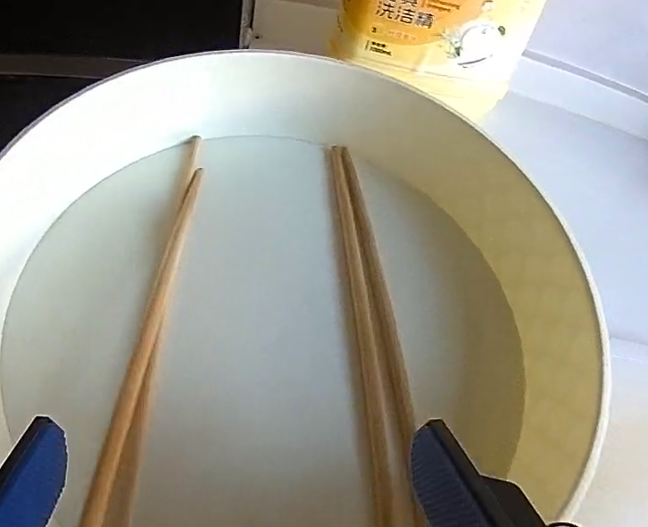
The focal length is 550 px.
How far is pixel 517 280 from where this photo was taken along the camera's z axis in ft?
0.938

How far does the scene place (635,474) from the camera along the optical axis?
26.0 centimetres

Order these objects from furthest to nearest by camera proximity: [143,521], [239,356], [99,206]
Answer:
[99,206] > [239,356] > [143,521]

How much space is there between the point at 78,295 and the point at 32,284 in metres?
0.025

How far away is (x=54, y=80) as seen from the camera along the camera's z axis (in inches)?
14.11

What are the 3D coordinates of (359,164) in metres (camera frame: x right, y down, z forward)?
(0.022, -0.058, 0.323)

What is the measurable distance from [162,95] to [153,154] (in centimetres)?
3.8

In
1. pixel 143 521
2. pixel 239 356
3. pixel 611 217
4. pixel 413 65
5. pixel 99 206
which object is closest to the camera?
pixel 143 521

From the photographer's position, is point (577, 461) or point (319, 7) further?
point (319, 7)

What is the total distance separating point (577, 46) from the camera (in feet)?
1.397

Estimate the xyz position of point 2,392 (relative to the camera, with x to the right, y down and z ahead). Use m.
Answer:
(-0.140, 0.057, 0.205)

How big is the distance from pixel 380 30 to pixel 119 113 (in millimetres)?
180

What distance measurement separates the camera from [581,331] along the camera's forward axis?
9.30 inches

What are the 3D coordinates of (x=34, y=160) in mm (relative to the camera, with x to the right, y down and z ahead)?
(-135, -50, 230)

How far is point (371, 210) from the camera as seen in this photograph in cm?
30.7

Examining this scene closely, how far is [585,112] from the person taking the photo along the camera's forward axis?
46.4 centimetres

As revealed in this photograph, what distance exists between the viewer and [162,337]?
0.239m

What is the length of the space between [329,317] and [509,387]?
3.90 inches

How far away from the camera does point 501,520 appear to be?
0.079 meters

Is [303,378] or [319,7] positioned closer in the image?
[303,378]

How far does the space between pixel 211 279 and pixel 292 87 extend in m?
0.120

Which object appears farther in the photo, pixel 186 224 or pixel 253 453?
pixel 186 224

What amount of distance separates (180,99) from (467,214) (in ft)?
0.568
